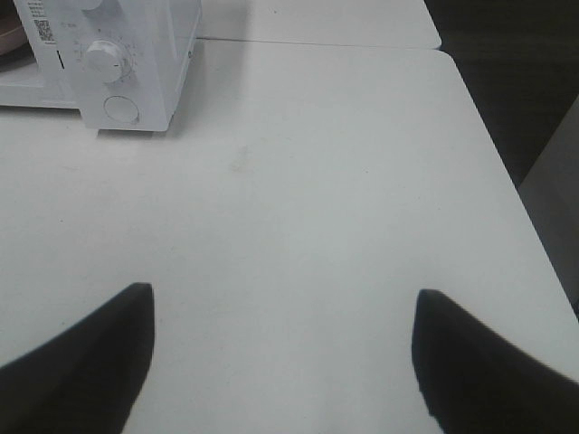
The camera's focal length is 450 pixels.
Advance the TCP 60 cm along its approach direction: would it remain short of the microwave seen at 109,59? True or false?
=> false
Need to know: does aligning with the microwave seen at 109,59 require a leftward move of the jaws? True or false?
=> true
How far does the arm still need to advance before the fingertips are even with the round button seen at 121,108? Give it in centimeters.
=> roughly 40.2 cm
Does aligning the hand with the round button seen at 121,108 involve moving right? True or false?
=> false
